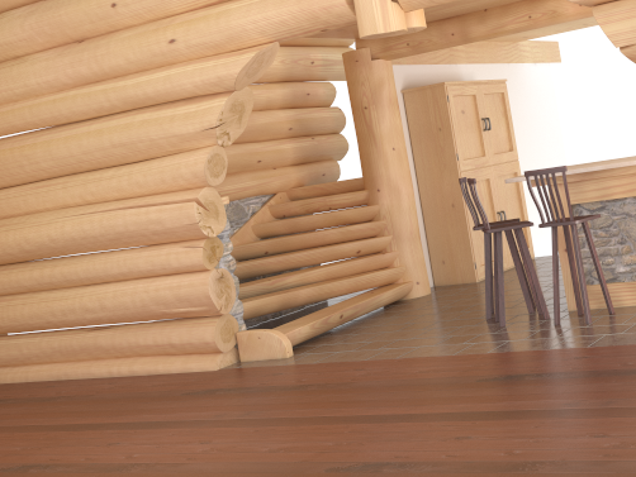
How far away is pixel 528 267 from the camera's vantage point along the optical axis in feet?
32.2

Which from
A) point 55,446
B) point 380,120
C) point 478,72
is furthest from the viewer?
point 478,72

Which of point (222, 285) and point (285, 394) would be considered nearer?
point (285, 394)

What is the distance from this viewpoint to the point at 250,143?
12.9 meters

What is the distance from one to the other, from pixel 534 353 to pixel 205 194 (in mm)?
3408

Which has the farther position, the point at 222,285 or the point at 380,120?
the point at 380,120

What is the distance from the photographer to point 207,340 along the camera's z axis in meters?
10.2

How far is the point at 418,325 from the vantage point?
10699 mm

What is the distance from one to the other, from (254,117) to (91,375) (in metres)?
3.68

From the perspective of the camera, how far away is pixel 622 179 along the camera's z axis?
9600mm

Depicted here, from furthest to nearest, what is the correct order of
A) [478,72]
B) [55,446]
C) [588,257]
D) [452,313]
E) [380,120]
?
1. [478,72]
2. [380,120]
3. [452,313]
4. [588,257]
5. [55,446]

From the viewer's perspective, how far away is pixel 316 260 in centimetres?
1244

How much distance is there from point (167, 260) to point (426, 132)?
4.30m

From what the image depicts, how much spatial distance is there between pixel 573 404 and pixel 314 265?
615 centimetres

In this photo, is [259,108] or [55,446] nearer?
[55,446]

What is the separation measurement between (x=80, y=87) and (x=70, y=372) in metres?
2.75

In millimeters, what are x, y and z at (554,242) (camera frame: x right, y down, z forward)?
(1994, 33, 9416)

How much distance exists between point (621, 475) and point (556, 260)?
4393mm

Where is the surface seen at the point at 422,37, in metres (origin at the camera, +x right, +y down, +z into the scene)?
(1.16, -2.23, 12.28)

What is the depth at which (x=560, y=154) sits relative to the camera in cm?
1757

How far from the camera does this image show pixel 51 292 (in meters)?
11.3

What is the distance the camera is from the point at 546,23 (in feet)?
38.0

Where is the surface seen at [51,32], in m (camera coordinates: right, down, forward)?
(-2.55, -1.98, 10.77)
